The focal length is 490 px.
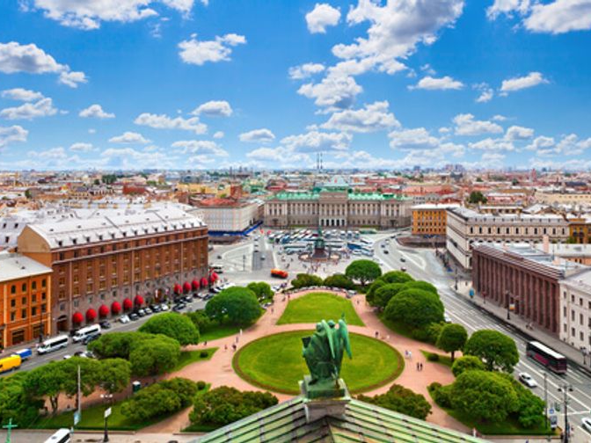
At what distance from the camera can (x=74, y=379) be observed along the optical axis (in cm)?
5038

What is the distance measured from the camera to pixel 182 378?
5456 centimetres

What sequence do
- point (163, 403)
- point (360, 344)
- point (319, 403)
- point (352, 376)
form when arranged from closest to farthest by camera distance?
point (319, 403) < point (163, 403) < point (352, 376) < point (360, 344)

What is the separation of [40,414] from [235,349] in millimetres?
25465

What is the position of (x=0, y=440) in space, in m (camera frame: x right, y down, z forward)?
(-28.71, 21.36, 48.17)

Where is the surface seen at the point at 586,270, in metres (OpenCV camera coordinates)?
(44.59, 7.50, 75.30)

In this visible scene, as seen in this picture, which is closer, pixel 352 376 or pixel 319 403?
pixel 319 403

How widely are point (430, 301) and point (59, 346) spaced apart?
54829mm

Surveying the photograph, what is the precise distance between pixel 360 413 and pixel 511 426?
38.4 meters

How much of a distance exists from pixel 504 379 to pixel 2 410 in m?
49.9

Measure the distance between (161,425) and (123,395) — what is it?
9.46 metres

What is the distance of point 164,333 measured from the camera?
214 feet

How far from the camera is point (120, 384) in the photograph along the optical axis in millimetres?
51944

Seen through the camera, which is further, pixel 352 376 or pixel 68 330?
pixel 68 330

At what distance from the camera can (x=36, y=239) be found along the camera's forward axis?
79489 millimetres

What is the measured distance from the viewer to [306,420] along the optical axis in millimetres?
16934

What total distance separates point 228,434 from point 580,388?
54651mm

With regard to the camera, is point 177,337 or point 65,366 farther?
point 177,337

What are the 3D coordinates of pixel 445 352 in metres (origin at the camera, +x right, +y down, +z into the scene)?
(20.25, 17.64, 66.42)

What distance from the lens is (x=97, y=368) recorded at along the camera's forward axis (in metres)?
51.5

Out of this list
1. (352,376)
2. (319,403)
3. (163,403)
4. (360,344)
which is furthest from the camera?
(360,344)

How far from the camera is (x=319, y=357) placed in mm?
16978

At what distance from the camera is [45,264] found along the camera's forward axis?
7904 cm
